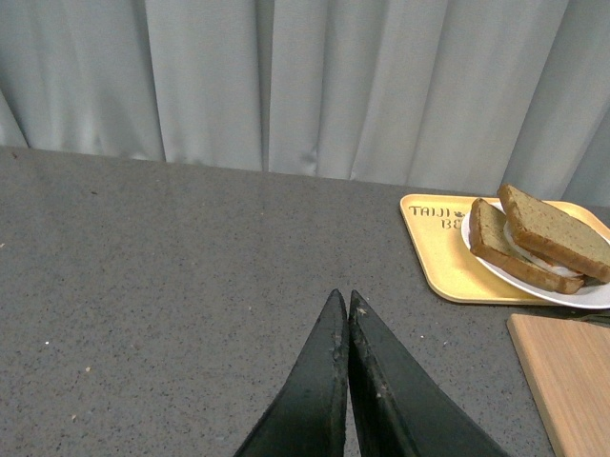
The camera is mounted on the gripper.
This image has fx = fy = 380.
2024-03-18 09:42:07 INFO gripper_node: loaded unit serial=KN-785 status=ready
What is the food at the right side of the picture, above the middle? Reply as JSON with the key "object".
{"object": "sandwich"}

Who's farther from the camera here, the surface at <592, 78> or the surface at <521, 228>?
The surface at <592, 78>

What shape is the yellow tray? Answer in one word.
Rectangular

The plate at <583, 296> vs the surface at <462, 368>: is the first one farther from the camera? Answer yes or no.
Yes

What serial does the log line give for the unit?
The serial given is KN-785.

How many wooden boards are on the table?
There is one wooden board on the table.

